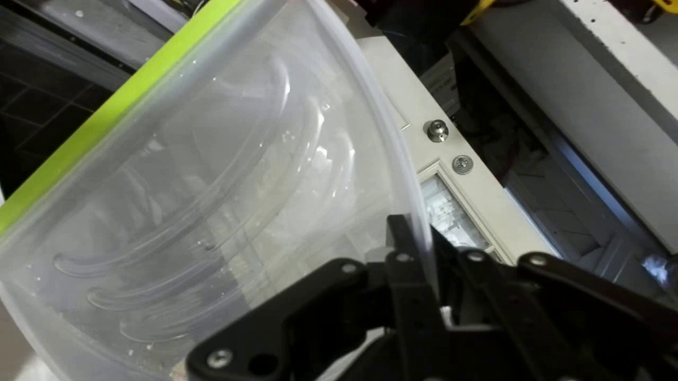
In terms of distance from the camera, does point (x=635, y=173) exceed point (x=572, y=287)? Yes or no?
yes
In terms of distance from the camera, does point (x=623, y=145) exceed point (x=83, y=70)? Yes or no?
yes
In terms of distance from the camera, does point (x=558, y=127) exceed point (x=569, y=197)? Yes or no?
no
